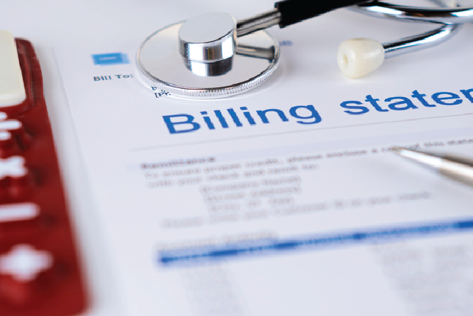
Prompt: Which one's further back, the calculator button at column 23, row 263 or the stethoscope chest piece? Tell me briefly.
Response: The stethoscope chest piece is more distant.

Prompt: Hey, how wide's the stethoscope ear tip at column 359, row 57 in metres? Tell me briefly.
Response: roughly 0.012 m

Prompt: The stethoscope chest piece — how long is it in metres? Tell me briefly.
Response: My estimate is 0.044 m.

